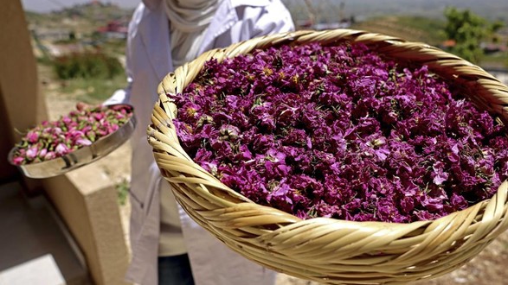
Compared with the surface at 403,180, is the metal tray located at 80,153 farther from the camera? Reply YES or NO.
YES
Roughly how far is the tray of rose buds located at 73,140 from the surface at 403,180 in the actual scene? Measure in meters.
About 0.837 m
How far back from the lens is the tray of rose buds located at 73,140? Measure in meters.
About 1.360 m
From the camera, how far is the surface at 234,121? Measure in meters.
About 0.966 m
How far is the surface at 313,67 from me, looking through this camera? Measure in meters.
About 1.067 m
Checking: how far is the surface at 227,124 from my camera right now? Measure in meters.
About 0.961 m
